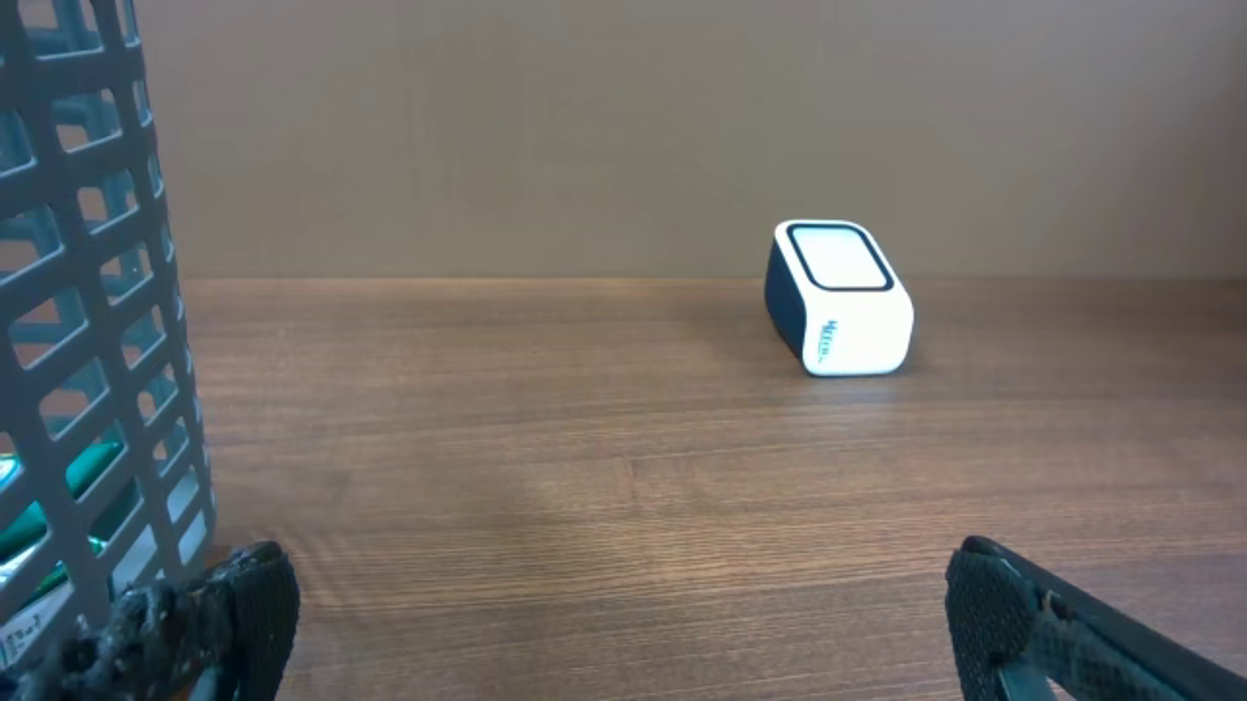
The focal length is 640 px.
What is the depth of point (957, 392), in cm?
48.2
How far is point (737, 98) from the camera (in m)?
0.561
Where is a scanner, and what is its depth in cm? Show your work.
Location: (840, 295)
Opposite edges: (764, 298), (910, 298)
Apparent size = 910 - 764 = 146 px
Physical size ~ 11.7 cm
Depth = focal length * physical size / apparent size = 640 * 11.7 / 146 = 51.3 cm
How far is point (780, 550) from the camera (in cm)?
33.3
